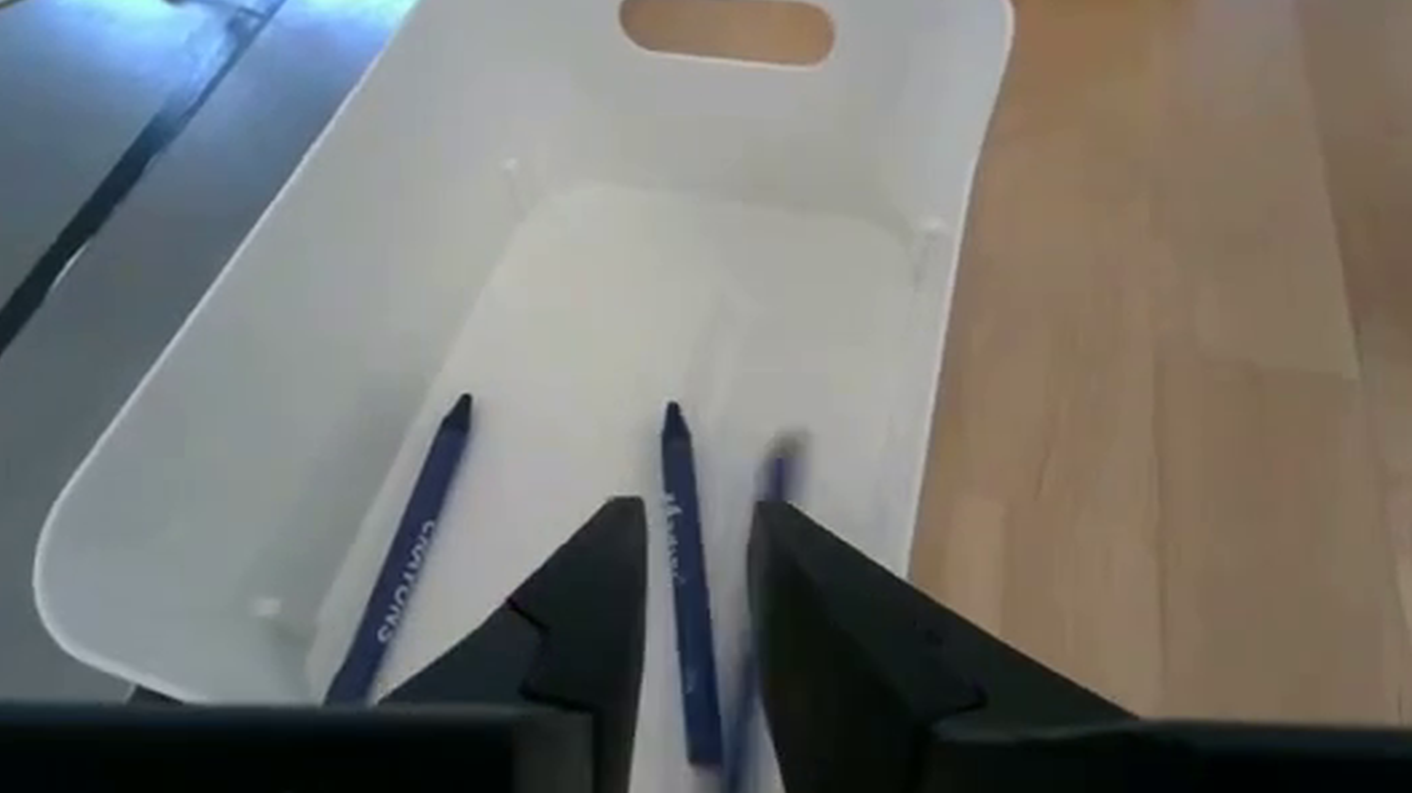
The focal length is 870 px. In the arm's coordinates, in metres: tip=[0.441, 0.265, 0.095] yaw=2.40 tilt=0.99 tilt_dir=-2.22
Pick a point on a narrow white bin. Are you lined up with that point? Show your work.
Narrow white bin: pixel (593, 226)
Going straight down, the gripper lands at: (727, 741)
Gap right in the image: about -0.031 m
Gap up in the image: about 0.152 m
Image right, in the arm's axes = (cos(yaw), sin(yaw)) = (cos(2.40), sin(2.40)) = (-0.737, 0.675)
Image up, in the arm's axes = (-sin(yaw), cos(yaw)) = (-0.675, -0.737)
Move = gap right * image right + gap up * image up = -0.031 * (-0.737, 0.675) + 0.152 * (-0.675, -0.737) = (-0.080, -0.133) m
Target = tip + move = (0.441, 0.265) + (-0.080, -0.133) = (0.361, 0.132) m
Length of the move = sqrt((-0.080)^2 + (-0.133)^2) = 0.155 m
Lined up (within 0.02 m)? 0.155 >= 0.02, so no
